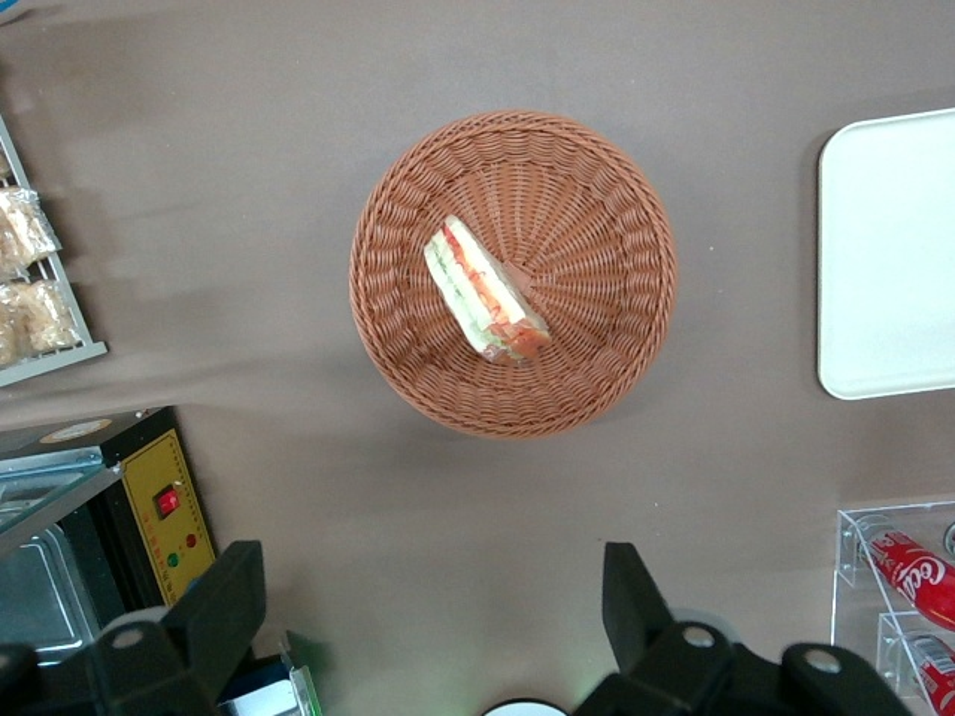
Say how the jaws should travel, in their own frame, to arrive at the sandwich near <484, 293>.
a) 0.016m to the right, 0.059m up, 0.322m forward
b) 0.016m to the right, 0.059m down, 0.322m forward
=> a
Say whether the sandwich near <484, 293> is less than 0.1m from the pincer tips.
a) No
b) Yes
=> a
